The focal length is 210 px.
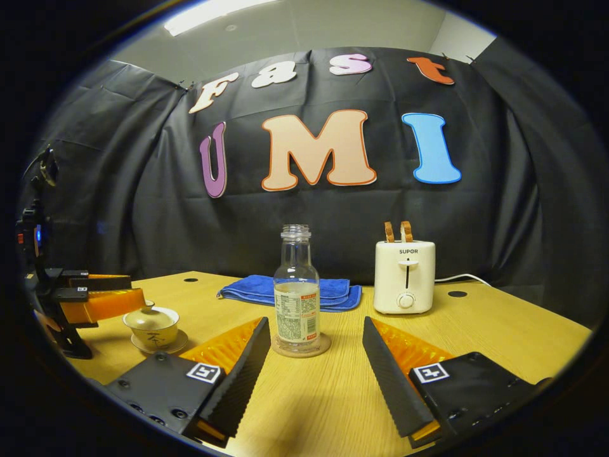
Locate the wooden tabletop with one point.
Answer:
(484,329)

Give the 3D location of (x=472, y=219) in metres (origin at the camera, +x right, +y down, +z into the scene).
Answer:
(0.522, -0.038, 0.472)

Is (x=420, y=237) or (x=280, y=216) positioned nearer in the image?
(x=420, y=237)

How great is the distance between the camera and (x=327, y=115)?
62.0 cm

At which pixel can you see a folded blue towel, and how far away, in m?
(259, 289), 0.540 m

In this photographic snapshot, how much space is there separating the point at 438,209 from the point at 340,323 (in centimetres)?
46.2

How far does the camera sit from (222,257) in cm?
77.9

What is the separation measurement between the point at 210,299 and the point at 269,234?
319mm

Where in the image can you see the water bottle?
[296,289]

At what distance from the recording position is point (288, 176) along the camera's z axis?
25.98 inches

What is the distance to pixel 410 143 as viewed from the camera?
21.05 inches

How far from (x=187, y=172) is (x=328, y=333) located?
0.949 m

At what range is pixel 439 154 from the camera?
1.637ft

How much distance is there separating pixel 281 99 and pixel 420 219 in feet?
2.455

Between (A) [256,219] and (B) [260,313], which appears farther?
(A) [256,219]

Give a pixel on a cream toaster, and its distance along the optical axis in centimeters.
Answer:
(404, 276), 34.4 centimeters

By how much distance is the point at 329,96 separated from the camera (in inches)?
24.41

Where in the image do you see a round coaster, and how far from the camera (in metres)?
(301, 349), 0.245 metres

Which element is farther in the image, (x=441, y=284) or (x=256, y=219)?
(x=256, y=219)

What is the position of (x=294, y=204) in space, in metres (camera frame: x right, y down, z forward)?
(-0.035, -0.089, 0.663)

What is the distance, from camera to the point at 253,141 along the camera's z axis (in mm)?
715

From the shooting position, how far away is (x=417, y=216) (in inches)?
21.17
